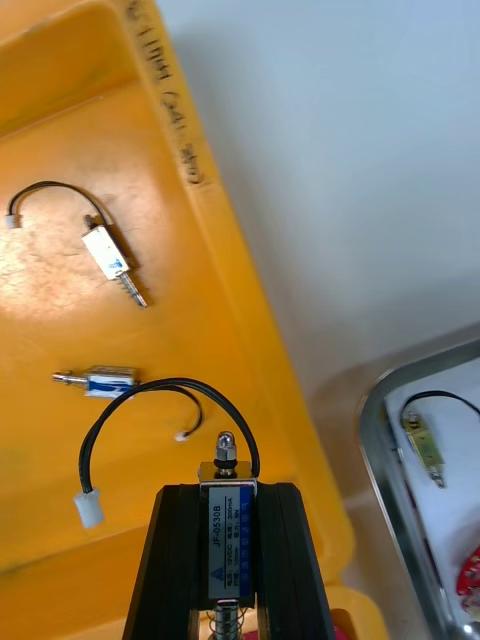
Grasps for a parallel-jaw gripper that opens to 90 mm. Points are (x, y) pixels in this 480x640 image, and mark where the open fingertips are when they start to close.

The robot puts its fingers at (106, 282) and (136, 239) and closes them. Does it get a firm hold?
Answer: Yes

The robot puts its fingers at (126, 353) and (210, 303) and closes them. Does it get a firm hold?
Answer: No

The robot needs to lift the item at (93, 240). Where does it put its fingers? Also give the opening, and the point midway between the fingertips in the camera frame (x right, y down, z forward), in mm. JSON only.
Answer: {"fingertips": [[98, 283], [148, 252]], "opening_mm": 36, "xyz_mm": [-65, -26, 237]}

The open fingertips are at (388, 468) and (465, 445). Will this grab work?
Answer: No

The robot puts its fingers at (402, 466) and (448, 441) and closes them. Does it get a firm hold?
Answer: Yes

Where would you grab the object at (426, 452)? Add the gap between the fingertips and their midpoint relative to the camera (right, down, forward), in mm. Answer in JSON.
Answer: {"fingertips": [[403, 459], [442, 438]], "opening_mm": 29, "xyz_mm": [129, 92, 260]}

